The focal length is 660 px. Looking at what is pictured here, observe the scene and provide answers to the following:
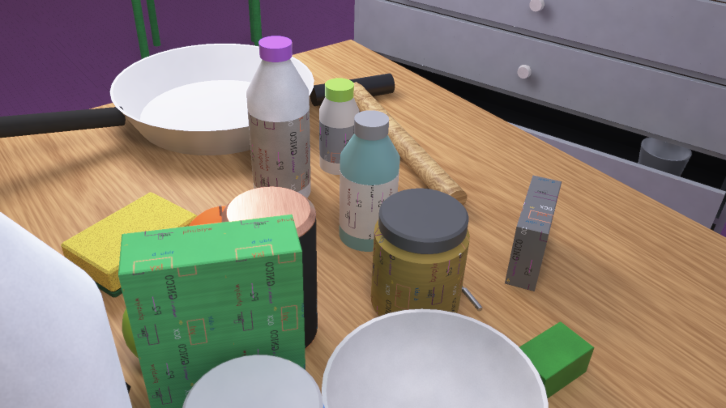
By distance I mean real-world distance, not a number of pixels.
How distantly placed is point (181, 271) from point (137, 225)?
27.9 centimetres

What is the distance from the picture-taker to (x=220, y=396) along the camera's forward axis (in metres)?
0.356

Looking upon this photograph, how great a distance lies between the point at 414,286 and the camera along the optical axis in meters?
0.506

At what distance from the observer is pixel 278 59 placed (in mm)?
599

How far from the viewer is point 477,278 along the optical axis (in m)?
0.597

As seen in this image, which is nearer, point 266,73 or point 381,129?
point 381,129

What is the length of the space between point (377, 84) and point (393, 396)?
19.12 inches

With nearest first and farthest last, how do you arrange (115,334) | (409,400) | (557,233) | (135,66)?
(409,400) → (115,334) → (557,233) → (135,66)

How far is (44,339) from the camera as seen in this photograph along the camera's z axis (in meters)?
0.200

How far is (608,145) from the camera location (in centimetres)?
149.8

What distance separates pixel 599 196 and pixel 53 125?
22.92 inches

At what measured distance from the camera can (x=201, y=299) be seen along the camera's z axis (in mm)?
355

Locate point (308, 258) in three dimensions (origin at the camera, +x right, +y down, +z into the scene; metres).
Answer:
(-0.039, 0.039, 0.469)

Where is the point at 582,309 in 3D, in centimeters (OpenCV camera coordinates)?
(18.8, 9.0, 56.8)

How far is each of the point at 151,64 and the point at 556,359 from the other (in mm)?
629

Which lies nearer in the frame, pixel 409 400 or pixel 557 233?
pixel 409 400

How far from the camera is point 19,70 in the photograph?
238.6 centimetres

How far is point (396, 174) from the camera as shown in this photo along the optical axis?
58.9cm

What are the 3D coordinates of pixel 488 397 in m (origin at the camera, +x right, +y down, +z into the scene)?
(0.089, 0.138, 0.473)

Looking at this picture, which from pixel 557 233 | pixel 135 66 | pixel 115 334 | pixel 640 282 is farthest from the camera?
pixel 135 66

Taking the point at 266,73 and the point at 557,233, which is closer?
the point at 266,73

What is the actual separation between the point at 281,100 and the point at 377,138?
10.5 cm
